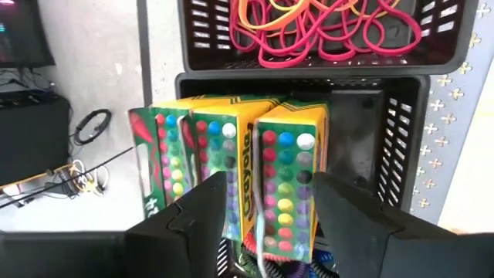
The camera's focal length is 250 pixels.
Prompt: How much distance separates the camera from the black basket at pixel (444, 16)? Answer in a sentence.
Response: The distance from the camera to the black basket at pixel (444, 16) is 12.3 cm.

Prompt: End effector frame, image vertical: up or down toward the black basket at pixel (444, 16)? Answer in a sentence.
Response: In the wrist camera image, pointing straight at the black basket at pixel (444, 16) requires the gripper to move up.

Prompt: From where the fingers are now, what move reaches the yellow-and-green crayon box at pixel (292, 127)? Give all three directions. Answer in a sentence.
Response: The three-part move needed to put the fingertips on the yellow-and-green crayon box at pixel (292, 127) is 0.9 cm to the right, 2.4 cm up and 0.8 cm forward.

Prompt: Is the black basket at pixel (444, 16) positioned to the left or right of the gripper in this frame? Answer in a sentence.
Response: The black basket at pixel (444, 16) lies to the gripper's right.

